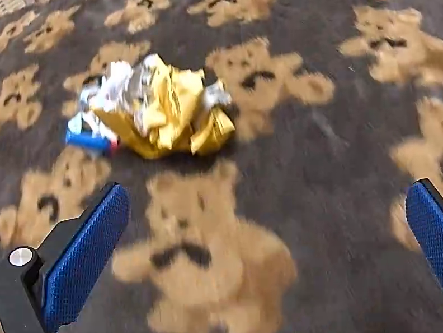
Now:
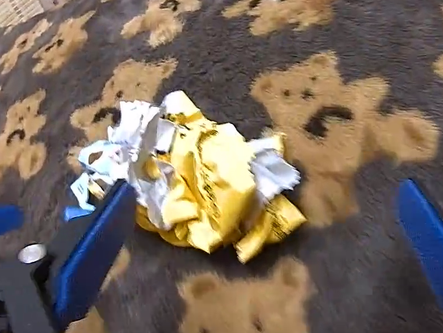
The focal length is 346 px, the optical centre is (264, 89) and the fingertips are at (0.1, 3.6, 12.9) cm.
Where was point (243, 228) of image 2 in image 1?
[194, 127]
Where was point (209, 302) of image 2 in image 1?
[168, 193]
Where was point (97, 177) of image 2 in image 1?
[91, 112]
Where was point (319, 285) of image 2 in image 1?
[245, 175]
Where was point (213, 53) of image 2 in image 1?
[178, 37]
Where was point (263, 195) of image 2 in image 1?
[208, 102]
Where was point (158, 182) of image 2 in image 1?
[139, 105]
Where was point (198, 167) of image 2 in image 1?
[169, 86]
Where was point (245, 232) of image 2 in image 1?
[195, 130]
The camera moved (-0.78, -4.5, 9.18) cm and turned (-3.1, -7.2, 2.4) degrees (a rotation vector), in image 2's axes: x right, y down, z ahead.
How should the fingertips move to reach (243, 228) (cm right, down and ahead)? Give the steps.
Match in image 1: (194, 127)
Lens distortion: small
Corrected for the turn = (194, 127) rotated by (3.1, 7.2, -2.4) degrees = (240, 110)
Shift in y = 110 − 228 = -118 px
Pixels from centre = 110 − 89 = 21 px
Depth = (focal length × move down − pixels from centre × move ahead) ÷ shift = (346 × (-4.5) − 21 × 9.18) ÷ (-118) = (-1557 − 192.78) ÷ (-118) = -1749.78 ÷ (-118) = 14.8 cm
Right of the camera ≈ -0.9 cm
Down from the camera ≈ 6.3 cm
From the fingertips = (right, down, depth) − fingertips = (-0.9, 6.3, 14.8) − (0.1, 3.6, 12.9) = (-1.0, 2.7, 1.9) cm
Between the fingers? no
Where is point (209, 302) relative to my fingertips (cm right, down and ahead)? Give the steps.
Match in image 1: (168, 193)
Lens distortion: too large to triangulate
Depth by eye ≈ 14.8 cm
Right of the camera ≈ -2.7 cm
Down from the camera ≈ 10.7 cm
From the fingertips = (right, down, depth) − fingertips = (-2.7, 10.7, 14.8) − (0.1, 3.6, 12.9) = (-2.8, 7.1, 1.9) cm
Between the fingers? no
